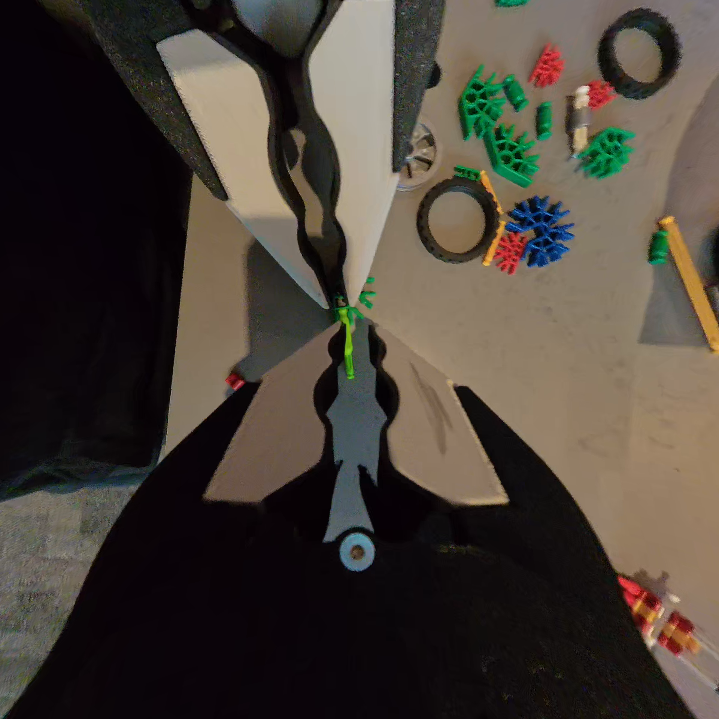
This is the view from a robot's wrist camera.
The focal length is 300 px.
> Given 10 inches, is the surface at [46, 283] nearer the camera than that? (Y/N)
Y
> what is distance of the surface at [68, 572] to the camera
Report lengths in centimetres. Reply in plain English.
The distance between the lens and the surface at [68, 572] is 83.3 centimetres.
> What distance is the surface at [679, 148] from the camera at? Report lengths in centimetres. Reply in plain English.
The camera sees the surface at [679, 148] at a depth of 17.7 centimetres.
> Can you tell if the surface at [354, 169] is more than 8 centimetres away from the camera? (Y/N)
Y
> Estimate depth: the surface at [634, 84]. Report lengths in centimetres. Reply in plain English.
The surface at [634, 84] lies at roughly 16.7 centimetres from the camera.
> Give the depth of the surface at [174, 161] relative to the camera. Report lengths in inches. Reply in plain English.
The distance from the camera to the surface at [174, 161] is 9.0 inches.
